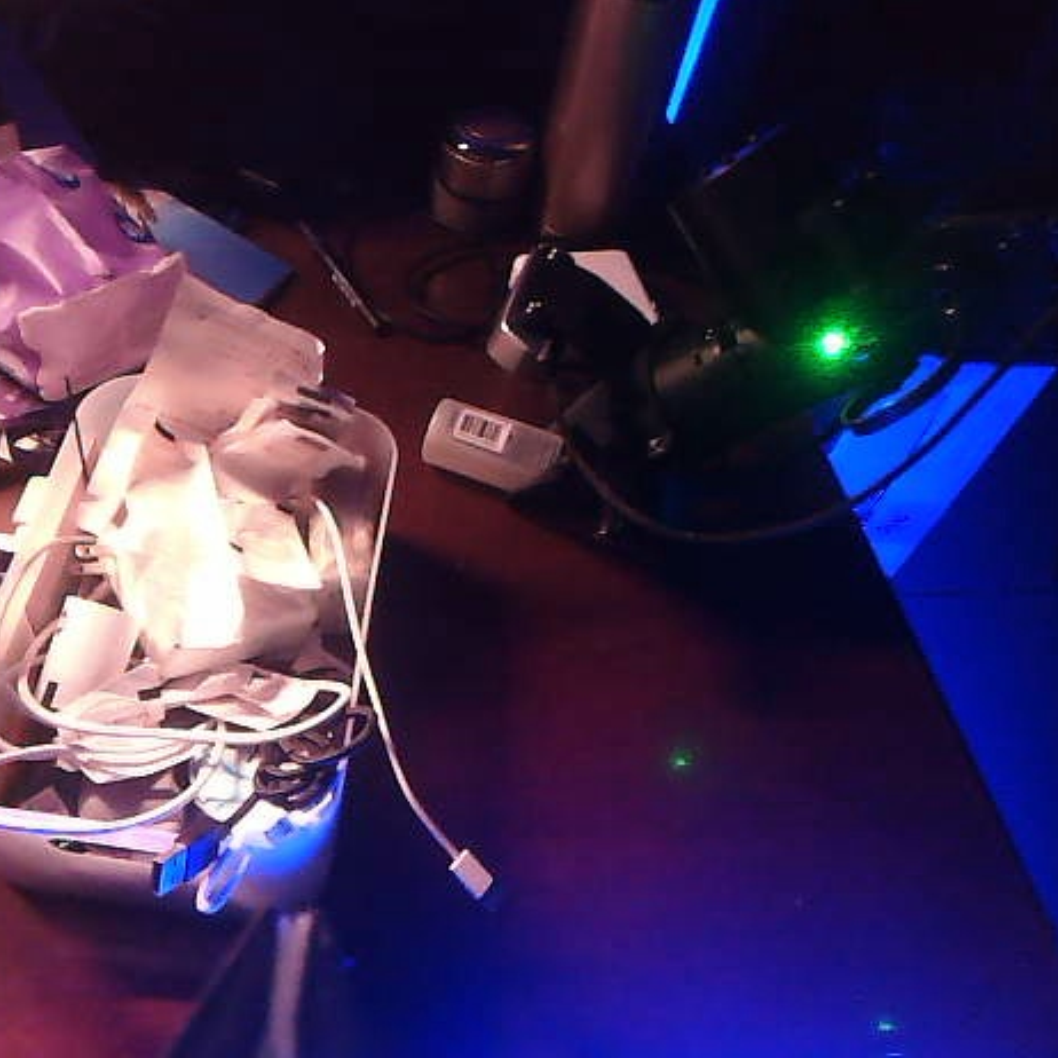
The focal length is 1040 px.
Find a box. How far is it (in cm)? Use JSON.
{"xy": [381, 477], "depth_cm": 49.9}
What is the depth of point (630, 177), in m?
0.695
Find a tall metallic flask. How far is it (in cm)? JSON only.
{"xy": [617, 99], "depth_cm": 64.5}
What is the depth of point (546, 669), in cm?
51.9
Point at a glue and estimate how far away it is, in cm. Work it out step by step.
Location: (484, 436)
Endpoints: (426, 428), (554, 470)
Apparent size = √((554 - 426)² + (470 - 428)²) = 135 px
Physical size ≈ 7.5 cm
Distance = focal length · physical size / apparent size = 1040 · 7.5 / 135 = 57.8 cm
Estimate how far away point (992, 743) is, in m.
1.422
